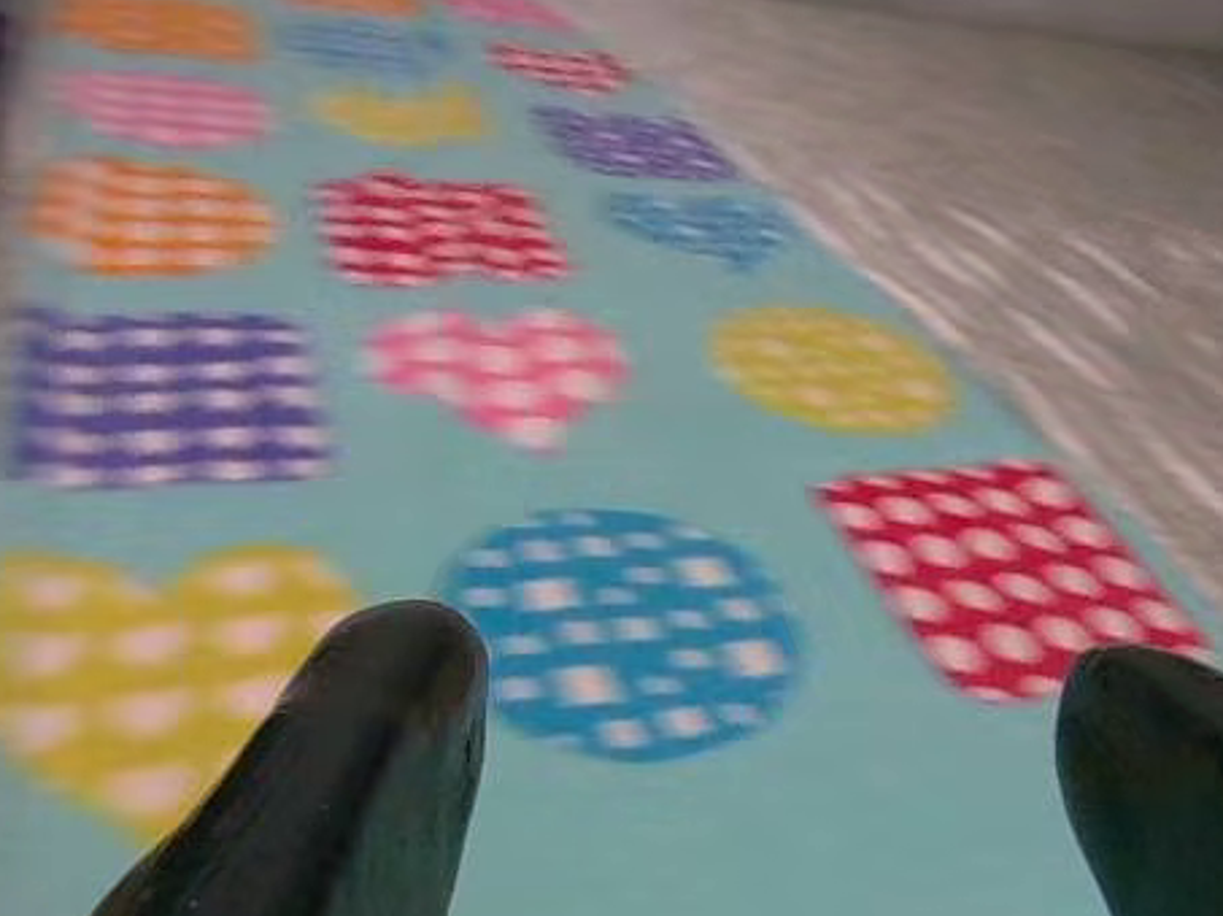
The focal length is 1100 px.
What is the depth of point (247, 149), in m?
0.662
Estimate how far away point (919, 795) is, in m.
0.367
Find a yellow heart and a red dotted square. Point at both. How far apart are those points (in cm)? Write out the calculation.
Yellow heart: pixel (454, 112), depth ≈ 78.4 cm
Red dotted square: pixel (400, 231), depth ≈ 62.2 cm
Offset across the image ≈ 14.1 cm
Depth offset = 78.4 - 62.2 = 16.2 cm
Total distance = √(offset across the image² + depth offset²) = √(14.1² + 16.2²) = 21.5 cm
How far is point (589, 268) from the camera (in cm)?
63.4
